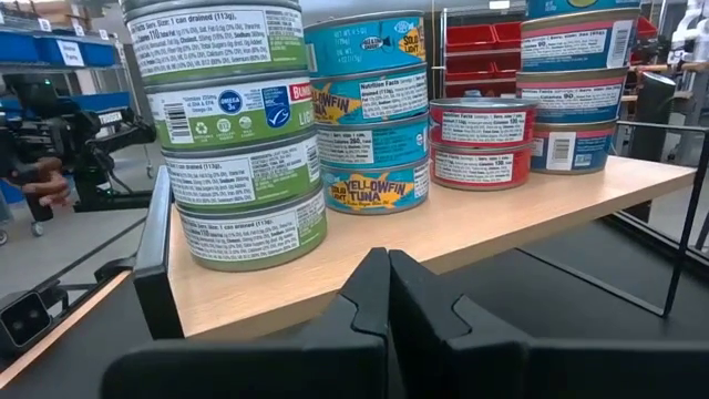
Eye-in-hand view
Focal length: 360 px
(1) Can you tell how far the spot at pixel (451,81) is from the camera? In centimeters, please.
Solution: About 458.8 centimeters
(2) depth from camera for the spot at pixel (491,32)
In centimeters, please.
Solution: About 438.8 centimeters
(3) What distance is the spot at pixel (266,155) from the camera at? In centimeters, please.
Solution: About 17.8 centimeters
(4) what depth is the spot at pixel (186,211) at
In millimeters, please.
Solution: About 191 millimeters
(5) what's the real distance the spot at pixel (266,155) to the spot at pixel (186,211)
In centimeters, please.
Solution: About 5.6 centimeters
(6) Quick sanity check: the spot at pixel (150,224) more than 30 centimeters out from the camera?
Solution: No
